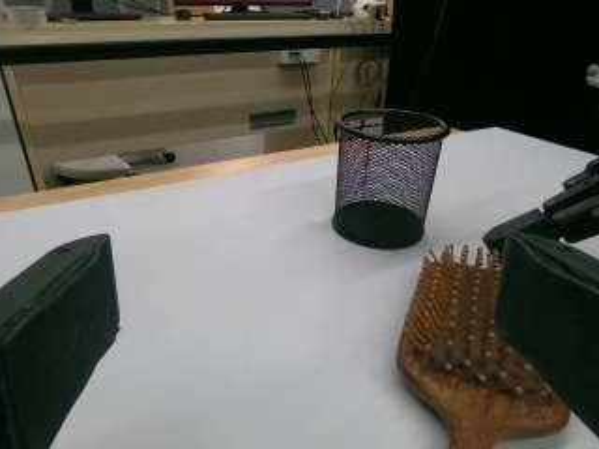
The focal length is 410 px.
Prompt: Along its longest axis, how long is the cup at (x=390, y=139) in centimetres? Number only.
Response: 12.4

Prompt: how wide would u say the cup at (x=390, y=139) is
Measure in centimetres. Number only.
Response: 7.5

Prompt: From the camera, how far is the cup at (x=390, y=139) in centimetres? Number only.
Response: 29.7

